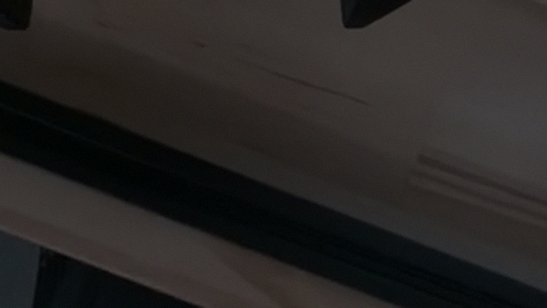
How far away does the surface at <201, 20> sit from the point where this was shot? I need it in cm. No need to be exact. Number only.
18
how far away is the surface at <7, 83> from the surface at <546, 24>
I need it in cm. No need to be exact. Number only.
19
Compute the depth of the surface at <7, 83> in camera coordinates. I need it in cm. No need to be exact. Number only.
17
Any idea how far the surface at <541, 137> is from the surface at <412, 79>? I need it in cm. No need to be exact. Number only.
5
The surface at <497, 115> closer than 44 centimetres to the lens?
Yes
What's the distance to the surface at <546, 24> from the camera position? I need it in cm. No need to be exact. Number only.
20
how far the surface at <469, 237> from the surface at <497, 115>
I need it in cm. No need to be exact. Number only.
4
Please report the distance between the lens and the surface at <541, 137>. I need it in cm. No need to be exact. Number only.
20
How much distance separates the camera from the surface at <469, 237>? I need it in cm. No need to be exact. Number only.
20
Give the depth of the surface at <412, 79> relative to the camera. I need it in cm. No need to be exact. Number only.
19
